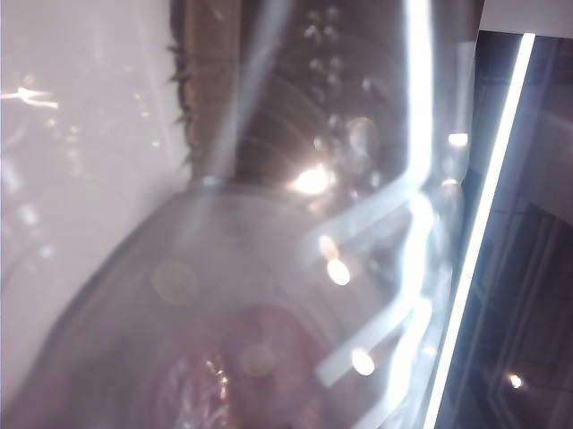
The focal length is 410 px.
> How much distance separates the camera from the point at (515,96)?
Maybe 154.9 in.
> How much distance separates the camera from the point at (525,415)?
Maybe 150.6 in.
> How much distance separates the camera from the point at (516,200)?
Maybe 157.0 in.
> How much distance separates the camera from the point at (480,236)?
Maybe 173.1 in.
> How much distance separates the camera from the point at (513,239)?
Maybe 161.3 in.
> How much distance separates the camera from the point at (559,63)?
Maybe 139.7 in.
